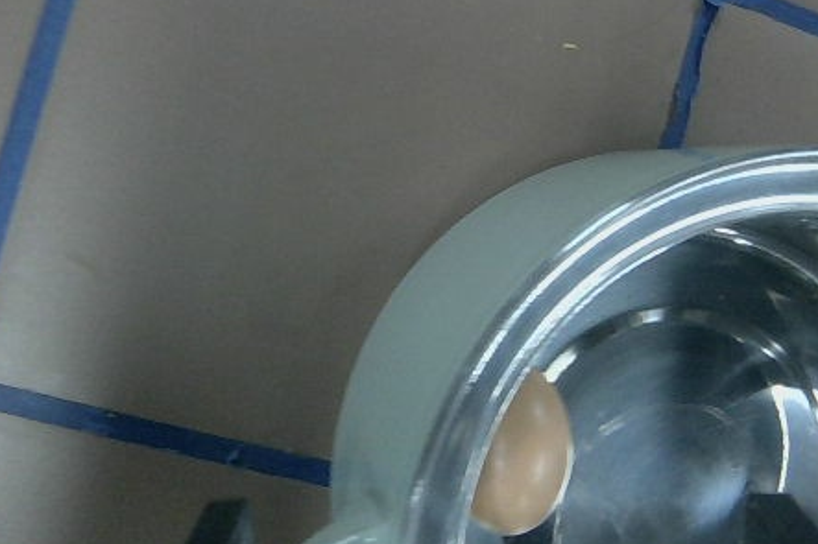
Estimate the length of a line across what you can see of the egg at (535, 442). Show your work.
True size ≈ 4.9 cm
Endpoints: (505, 533), (553, 388)
Size in pixels = √((553 - 505)² + (533 - 388)²) = 153 px
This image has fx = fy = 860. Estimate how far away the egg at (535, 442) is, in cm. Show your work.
Depth = focal length · true size / size in pixels = 860 · 4.9 / 153 = 27.5 cm
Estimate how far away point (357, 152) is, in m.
0.333
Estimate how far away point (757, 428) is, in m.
0.330
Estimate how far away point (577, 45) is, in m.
0.350
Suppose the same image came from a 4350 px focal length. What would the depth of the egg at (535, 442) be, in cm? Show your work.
Depth = focal length · true size / size in pixels = 4350 · 4.9 / 153 = 139.3 cm
